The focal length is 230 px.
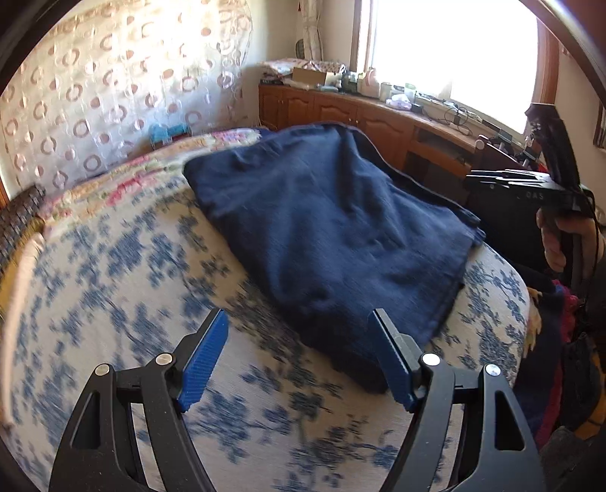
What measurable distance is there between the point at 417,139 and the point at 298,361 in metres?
1.241

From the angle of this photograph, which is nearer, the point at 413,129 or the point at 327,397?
the point at 327,397

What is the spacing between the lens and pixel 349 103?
118.7 centimetres

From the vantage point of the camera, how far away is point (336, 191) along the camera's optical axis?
0.765 ft

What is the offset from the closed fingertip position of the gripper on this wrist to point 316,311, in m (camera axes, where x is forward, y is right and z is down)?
(0.015, 0.011, 0.001)

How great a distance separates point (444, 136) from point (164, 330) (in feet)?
4.102

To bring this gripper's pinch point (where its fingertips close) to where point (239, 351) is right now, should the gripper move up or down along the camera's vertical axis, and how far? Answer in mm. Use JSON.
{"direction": "down", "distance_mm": 29}

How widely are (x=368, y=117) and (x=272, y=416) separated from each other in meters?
1.433

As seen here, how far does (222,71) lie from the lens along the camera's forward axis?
1.405m

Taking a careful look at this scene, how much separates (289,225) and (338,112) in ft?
4.706

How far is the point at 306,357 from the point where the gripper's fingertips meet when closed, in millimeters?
35

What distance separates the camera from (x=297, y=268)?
0.543 feet

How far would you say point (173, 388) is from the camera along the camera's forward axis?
0.195 ft

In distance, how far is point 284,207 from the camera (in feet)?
0.659

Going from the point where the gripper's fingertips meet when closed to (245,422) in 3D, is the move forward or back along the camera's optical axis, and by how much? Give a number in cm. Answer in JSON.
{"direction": "back", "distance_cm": 2.2}

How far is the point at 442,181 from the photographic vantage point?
3.901ft

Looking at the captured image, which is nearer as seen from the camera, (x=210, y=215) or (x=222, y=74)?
(x=210, y=215)

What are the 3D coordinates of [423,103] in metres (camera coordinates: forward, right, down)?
(1.104, 0.798, -0.974)

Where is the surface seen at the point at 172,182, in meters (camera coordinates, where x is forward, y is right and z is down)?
(0.282, -0.177, -0.102)

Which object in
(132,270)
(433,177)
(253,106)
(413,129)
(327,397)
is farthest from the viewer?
(253,106)

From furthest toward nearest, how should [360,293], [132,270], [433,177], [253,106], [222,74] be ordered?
1. [253,106]
2. [222,74]
3. [433,177]
4. [132,270]
5. [360,293]

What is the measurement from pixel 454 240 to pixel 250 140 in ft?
3.989

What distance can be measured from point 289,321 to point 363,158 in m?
0.236

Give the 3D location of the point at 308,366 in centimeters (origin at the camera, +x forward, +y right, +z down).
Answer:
(13.9, 0.6, 7.1)

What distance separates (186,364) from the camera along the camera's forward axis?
0.224ft

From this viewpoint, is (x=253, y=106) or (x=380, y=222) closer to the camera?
(x=380, y=222)

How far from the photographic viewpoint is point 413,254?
176 mm
